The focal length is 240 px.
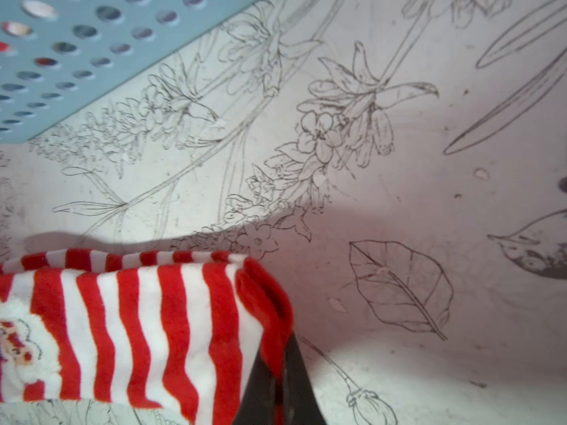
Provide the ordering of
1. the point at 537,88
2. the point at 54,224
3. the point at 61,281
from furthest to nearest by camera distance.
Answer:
the point at 54,224 → the point at 61,281 → the point at 537,88

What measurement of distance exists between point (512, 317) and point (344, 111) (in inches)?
3.84

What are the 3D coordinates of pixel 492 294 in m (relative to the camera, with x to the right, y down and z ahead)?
(0.079, 0.029, 0.093)

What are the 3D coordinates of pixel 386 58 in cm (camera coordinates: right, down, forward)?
(4.1, -5.8, 9.6)

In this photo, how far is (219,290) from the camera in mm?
121

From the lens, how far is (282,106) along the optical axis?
0.368 feet

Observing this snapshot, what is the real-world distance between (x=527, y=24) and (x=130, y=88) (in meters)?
0.186

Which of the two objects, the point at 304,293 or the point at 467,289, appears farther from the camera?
the point at 304,293

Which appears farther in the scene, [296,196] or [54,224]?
[54,224]

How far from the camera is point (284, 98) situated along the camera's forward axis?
0.112 metres

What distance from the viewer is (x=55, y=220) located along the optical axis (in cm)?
18.2

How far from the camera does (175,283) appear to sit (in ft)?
0.421

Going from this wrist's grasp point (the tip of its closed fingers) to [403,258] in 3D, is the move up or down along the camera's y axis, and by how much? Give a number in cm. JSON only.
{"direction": "up", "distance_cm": 3.1}

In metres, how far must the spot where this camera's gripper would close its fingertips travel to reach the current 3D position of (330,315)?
0.031

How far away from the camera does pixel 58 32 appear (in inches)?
3.64

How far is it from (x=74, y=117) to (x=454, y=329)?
0.248 meters

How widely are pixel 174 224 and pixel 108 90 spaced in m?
0.087

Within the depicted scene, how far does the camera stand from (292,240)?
4.64 inches

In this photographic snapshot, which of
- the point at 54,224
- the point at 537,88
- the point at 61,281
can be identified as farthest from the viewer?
the point at 54,224

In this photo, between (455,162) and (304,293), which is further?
(304,293)

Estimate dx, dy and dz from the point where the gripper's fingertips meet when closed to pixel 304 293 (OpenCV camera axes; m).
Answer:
(0.012, -0.012, 0.023)

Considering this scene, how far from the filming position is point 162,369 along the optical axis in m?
0.141

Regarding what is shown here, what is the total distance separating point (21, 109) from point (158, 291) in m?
0.130

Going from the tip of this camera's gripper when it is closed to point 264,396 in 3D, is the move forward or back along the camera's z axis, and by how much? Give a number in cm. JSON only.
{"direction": "back", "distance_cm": 3.1}

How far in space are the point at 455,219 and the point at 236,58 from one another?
0.119 m

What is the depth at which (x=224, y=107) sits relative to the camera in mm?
123

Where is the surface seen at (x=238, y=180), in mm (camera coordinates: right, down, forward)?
(-24, -16, 124)
